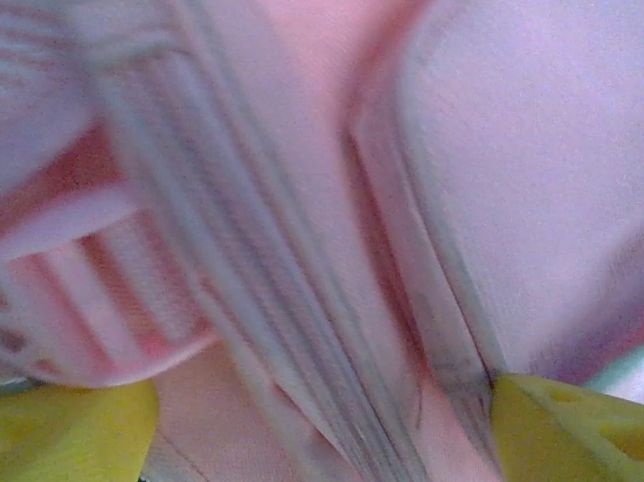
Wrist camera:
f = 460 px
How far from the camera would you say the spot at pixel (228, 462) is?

3.6 inches from the camera.

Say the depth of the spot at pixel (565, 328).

Maybe 4.3 inches.

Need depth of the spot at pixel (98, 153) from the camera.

Estimated at 2.5 inches.

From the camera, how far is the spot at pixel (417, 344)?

I'd say 3.8 inches.

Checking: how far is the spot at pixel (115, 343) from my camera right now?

2.8 inches from the camera.

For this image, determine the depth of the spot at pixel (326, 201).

I'd say 3.0 inches.

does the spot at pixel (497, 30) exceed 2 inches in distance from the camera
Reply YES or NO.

YES.

